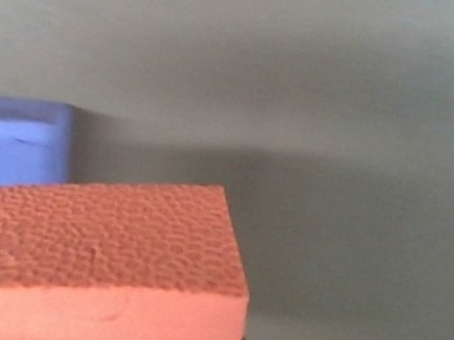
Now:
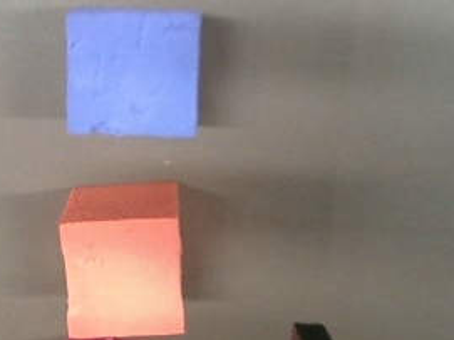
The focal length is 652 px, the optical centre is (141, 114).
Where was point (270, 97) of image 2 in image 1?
hidden
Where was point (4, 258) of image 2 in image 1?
out of view
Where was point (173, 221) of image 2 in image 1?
out of view
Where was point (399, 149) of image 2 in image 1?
[313, 290]
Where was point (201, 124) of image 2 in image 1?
hidden
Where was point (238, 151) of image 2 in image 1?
hidden
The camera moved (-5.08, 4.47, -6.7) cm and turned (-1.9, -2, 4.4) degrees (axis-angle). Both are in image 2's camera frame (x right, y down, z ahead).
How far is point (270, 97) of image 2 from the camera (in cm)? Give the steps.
In image 1: hidden, so can't triangulate
Depth ≈ 36.3 cm
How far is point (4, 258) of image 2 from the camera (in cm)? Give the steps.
In image 1: out of view, so can't triangulate
Depth ≈ 38.6 cm
